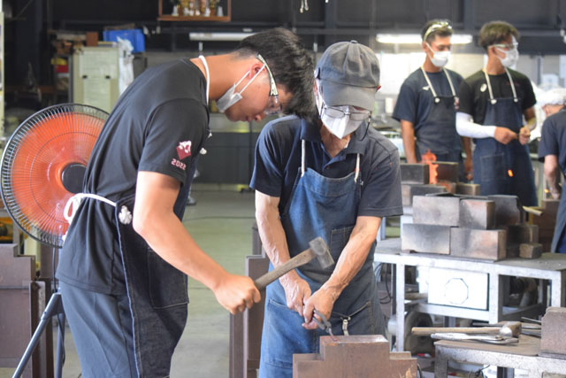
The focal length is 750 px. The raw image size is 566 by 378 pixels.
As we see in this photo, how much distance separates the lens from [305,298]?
6.73 feet

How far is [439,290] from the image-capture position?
2998 mm

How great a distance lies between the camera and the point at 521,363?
2.00 m

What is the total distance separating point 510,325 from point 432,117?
8.33ft

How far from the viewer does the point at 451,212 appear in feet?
9.91

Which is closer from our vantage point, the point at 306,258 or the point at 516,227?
the point at 306,258

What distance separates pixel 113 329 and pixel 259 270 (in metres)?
1.21

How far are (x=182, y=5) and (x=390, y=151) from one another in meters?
8.34

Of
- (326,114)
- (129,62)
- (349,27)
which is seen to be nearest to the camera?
(326,114)

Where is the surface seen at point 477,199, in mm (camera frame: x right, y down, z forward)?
(783, 43, 3006)

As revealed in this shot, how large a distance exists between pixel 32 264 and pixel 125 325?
145 centimetres

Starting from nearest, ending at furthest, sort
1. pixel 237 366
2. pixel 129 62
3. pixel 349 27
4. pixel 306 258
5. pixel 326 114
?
1. pixel 306 258
2. pixel 326 114
3. pixel 237 366
4. pixel 129 62
5. pixel 349 27

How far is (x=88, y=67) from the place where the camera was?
902 cm

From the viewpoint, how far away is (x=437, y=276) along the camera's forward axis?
3.01 metres

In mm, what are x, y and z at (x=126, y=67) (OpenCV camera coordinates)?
(-1959, -1521, 9359)

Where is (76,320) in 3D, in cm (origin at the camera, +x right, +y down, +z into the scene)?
(-48, 30, 172)

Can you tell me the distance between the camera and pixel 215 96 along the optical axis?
5.57 ft

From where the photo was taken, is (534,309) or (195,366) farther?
(195,366)

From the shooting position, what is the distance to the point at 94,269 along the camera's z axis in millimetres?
1681

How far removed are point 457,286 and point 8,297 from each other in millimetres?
1796

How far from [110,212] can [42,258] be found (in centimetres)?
175

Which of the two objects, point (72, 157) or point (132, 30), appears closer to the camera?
point (72, 157)

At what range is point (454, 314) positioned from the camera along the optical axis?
9.65ft
